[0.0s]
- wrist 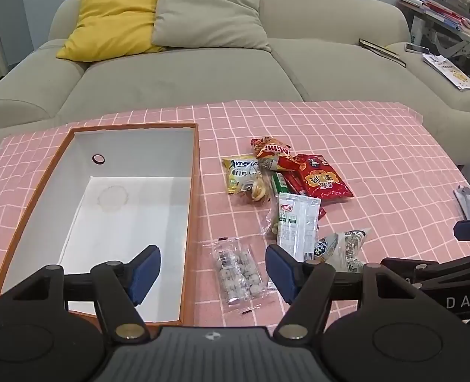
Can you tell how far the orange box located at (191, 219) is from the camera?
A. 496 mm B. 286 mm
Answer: B.
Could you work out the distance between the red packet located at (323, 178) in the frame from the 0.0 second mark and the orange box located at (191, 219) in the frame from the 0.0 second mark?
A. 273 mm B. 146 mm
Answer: A.
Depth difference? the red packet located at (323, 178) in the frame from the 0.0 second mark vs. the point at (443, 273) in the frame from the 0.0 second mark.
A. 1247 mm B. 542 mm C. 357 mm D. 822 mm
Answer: C.
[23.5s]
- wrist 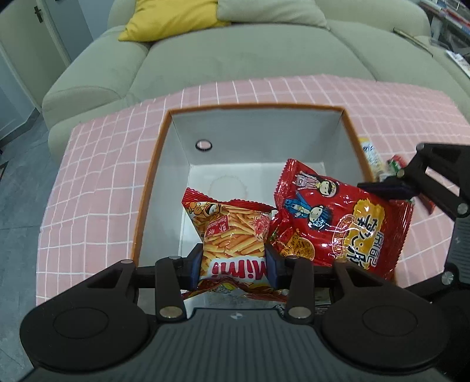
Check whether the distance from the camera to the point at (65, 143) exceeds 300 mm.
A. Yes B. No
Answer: A.
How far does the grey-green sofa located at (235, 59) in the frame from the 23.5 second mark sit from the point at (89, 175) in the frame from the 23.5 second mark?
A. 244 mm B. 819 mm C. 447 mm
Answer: C.
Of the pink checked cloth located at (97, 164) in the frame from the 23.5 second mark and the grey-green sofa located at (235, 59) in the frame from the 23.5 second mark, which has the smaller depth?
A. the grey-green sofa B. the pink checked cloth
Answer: B.
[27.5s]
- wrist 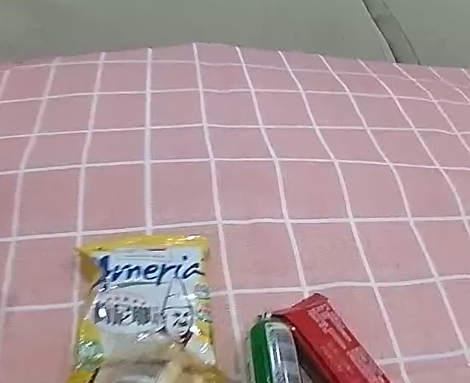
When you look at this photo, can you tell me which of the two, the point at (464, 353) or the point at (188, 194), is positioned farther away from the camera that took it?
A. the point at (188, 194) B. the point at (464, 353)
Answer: A.
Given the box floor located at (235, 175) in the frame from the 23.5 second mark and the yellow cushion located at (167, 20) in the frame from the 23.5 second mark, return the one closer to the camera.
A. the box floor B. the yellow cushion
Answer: A.
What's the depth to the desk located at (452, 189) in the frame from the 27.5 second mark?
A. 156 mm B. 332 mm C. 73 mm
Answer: B.
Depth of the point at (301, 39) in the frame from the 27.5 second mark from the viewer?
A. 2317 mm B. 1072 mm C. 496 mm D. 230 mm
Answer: C.
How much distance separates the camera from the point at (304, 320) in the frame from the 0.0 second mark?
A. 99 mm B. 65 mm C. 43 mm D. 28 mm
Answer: B.
